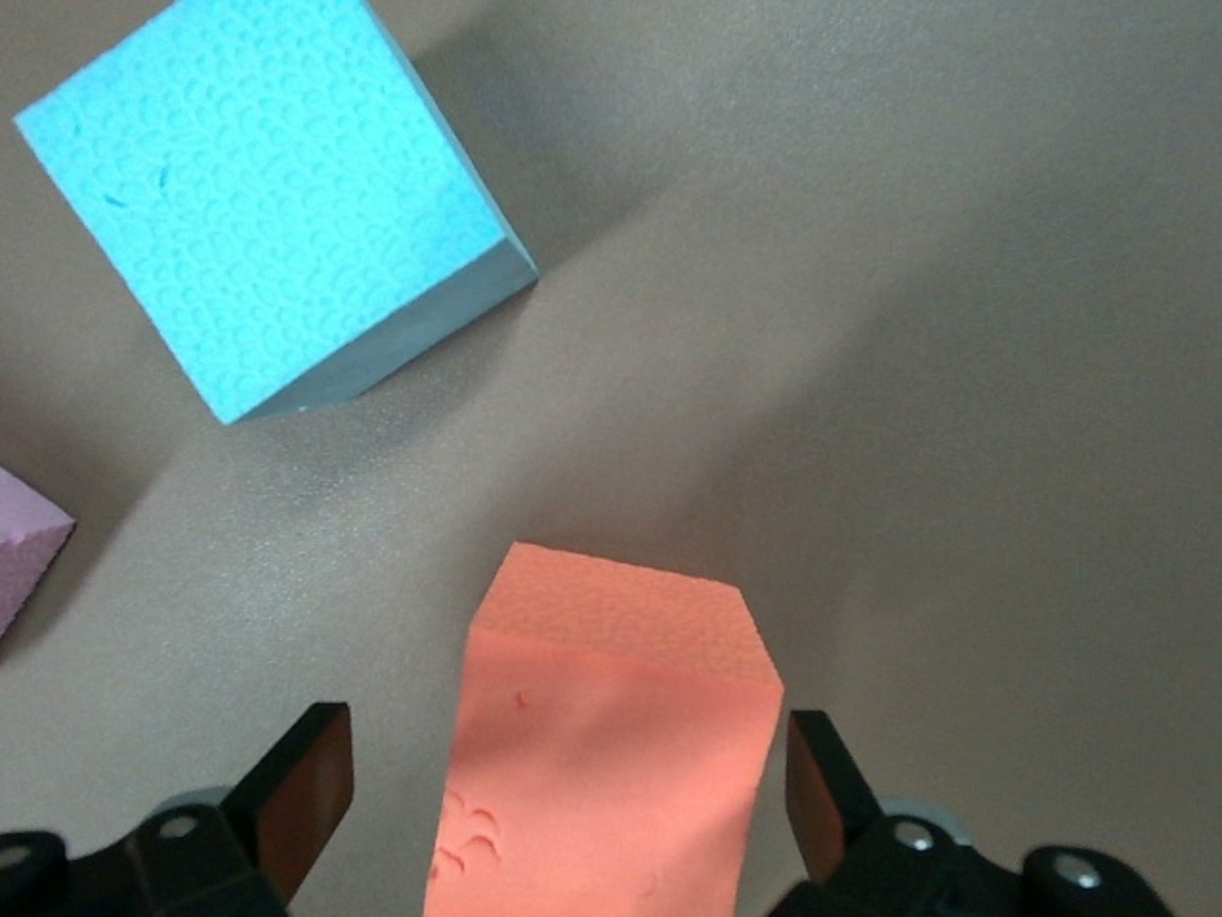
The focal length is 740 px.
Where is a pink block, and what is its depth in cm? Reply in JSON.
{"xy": [35, 526], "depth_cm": 18.0}
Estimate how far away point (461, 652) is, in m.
0.197
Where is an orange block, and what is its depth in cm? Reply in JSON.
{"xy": [621, 698], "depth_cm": 13.5}
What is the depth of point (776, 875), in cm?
20.6
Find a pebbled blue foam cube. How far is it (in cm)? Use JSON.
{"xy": [256, 157], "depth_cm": 11.9}
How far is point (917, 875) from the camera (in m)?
0.096
